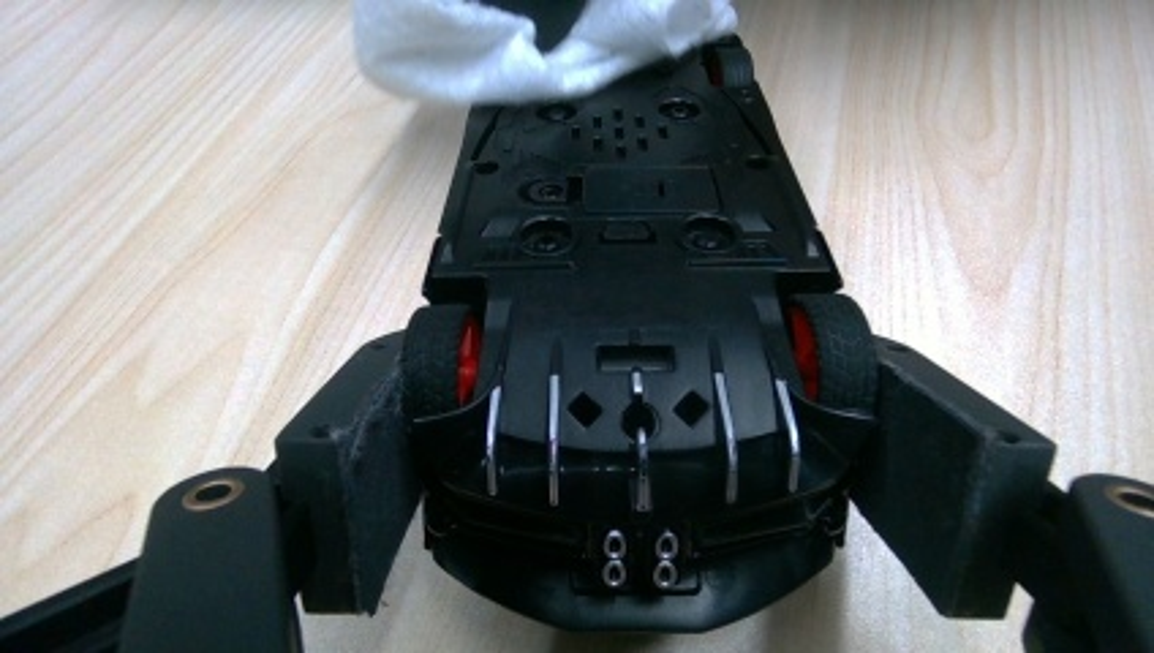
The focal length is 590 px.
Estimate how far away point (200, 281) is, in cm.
15.6
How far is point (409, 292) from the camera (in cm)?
14.8
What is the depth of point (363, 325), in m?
0.144
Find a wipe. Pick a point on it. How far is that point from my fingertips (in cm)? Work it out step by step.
Where the fingertips would meet: pixel (627, 365), depth ≈ 11.4 cm
Wipe: pixel (447, 50), depth ≈ 12.7 cm
Ahead = object depth - fingertip depth = 12.7 - 11.4 = 1.3 cm
Right of the fingertips ≈ -3.8 cm
Down from the fingertips ≈ -6.7 cm
Straight-line distance = √(ahead² + right² + down²) = √(1.3² + (-3.8)² + (-6.7)²) = 7.8 cm
